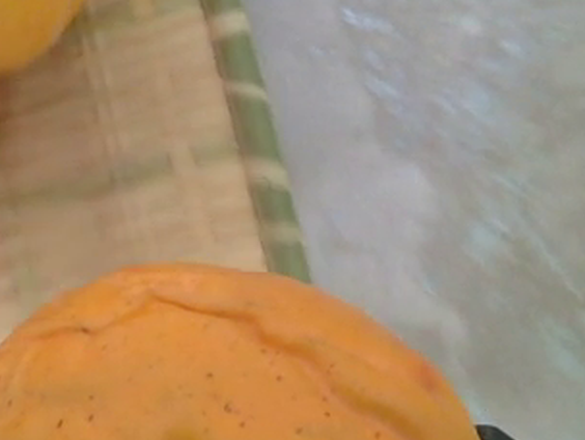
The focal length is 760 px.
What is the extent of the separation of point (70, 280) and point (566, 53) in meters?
0.124

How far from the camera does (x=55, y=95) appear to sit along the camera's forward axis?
163 mm

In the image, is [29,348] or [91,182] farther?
[91,182]

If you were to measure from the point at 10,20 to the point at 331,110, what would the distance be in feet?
0.255

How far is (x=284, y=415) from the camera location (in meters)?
0.074

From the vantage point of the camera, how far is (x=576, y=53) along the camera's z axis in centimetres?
17.9

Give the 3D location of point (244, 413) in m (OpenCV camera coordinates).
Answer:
(-0.005, 0.019, 0.073)

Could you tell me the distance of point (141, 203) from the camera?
0.165 meters

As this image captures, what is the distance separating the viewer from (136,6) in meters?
0.163

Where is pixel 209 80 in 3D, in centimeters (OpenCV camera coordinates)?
(-1.9, -3.1, 16.5)

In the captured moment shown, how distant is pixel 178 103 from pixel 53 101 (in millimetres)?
28

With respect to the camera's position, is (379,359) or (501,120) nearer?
(379,359)

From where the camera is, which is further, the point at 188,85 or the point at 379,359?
the point at 188,85

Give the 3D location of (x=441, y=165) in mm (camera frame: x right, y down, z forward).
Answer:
(33, -13, 177)

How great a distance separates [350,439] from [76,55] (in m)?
0.119

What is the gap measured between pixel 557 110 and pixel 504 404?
2.68 inches

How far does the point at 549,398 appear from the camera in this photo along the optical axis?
0.180 m

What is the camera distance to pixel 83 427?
72 millimetres

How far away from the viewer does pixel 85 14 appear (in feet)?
0.532

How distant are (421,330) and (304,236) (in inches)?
1.36

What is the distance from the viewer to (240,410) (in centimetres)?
7.3
